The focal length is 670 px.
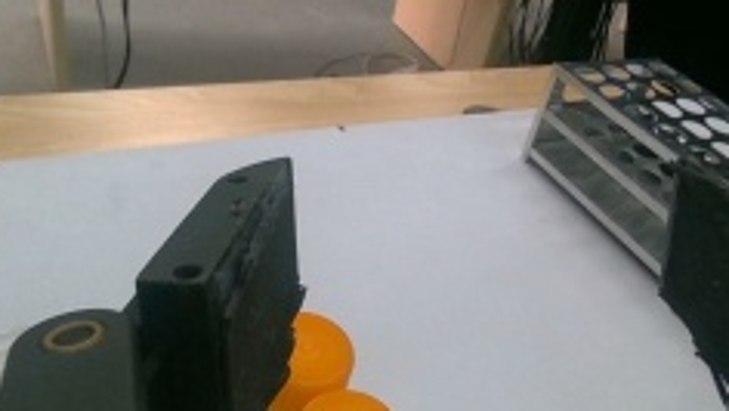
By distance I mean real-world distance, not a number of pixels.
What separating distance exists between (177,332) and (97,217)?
0.286 metres

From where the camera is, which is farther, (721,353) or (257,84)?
(257,84)

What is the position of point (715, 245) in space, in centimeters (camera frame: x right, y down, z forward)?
(4.8, 0.6, 8.9)

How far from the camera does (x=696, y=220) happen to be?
0.307 ft

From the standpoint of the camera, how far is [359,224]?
1.214 ft

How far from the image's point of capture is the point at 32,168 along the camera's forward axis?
358 millimetres

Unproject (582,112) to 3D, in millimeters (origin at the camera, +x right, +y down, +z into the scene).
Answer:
(138, -59, 415)

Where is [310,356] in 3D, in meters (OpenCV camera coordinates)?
(-0.011, 0.031, 0.137)

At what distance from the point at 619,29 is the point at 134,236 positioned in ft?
4.812

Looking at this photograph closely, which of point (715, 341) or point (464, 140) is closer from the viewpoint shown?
point (715, 341)

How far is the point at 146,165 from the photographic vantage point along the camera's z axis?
0.377m

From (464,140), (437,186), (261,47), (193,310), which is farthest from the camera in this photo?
(261,47)

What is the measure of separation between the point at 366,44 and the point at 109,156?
1.917 metres

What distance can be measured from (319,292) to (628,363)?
0.155 m

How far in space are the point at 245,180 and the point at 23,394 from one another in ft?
0.141

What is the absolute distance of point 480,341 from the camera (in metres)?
0.315

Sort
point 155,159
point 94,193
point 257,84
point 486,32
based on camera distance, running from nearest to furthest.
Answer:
point 94,193
point 155,159
point 257,84
point 486,32

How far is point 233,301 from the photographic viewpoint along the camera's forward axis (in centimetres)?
7.5

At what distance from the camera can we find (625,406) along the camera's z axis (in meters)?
0.299

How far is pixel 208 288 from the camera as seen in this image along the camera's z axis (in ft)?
0.236

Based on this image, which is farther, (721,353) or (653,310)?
(653,310)

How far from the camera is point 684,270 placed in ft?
0.320

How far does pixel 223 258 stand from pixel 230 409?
0.055 feet
